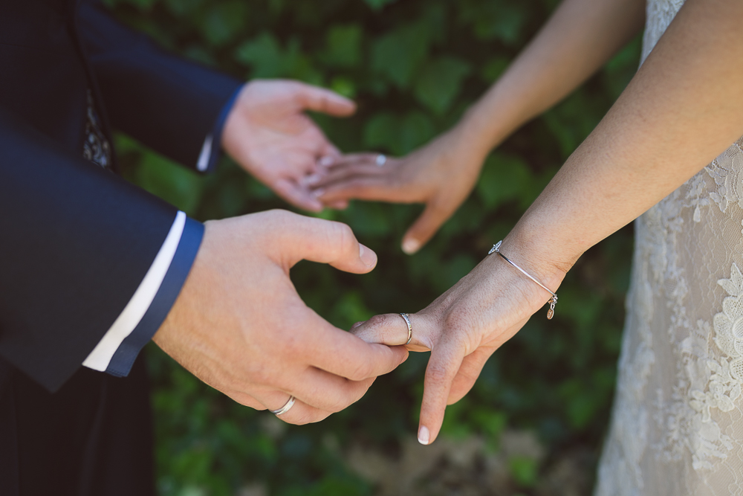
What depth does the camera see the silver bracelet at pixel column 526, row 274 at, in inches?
I'd estimate 14.6 in.
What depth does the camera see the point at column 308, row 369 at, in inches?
I'd estimate 13.9 in.
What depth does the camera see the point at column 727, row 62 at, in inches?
I'd estimate 11.5 in.
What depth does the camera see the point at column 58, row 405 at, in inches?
I'd estimate 17.5 in.
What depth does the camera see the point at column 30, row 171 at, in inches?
I'd estimate 12.1 in.
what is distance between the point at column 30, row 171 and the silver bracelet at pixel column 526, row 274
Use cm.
I'd say 29.5 cm.
